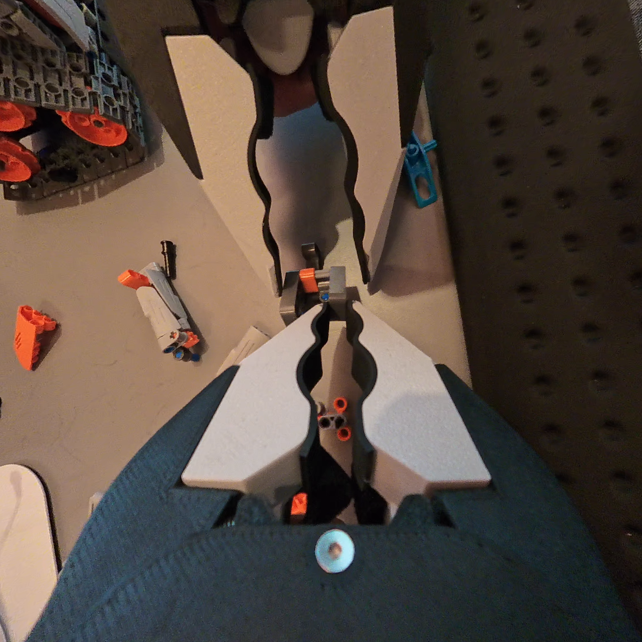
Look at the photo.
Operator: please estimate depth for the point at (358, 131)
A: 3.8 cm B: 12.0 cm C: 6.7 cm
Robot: B
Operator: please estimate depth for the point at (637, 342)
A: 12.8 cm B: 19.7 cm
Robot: A
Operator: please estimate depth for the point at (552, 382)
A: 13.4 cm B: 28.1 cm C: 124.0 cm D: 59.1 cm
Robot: A
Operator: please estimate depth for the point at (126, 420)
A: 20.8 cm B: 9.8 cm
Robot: A
